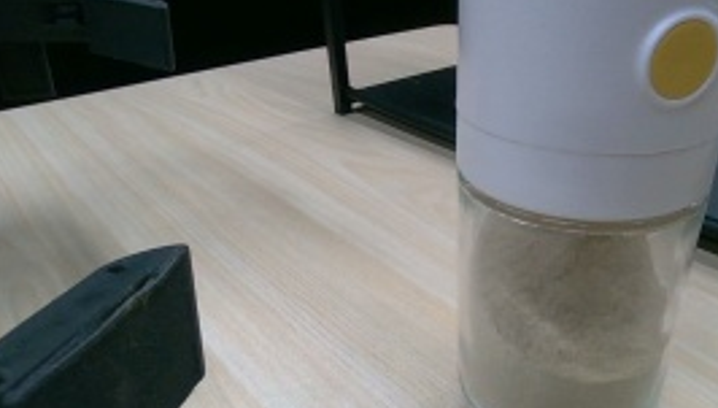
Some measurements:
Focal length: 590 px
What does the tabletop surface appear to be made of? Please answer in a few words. Light wood or wood-effect laminate.
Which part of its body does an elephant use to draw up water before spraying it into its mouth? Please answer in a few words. Its trunk.
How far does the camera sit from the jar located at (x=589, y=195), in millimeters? 119 millimetres
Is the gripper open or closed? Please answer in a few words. It appears open.
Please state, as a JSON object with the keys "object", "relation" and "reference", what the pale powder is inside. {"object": "pale powder", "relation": "in", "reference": "clear container"}
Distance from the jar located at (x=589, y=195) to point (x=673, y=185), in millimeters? 18 millimetres
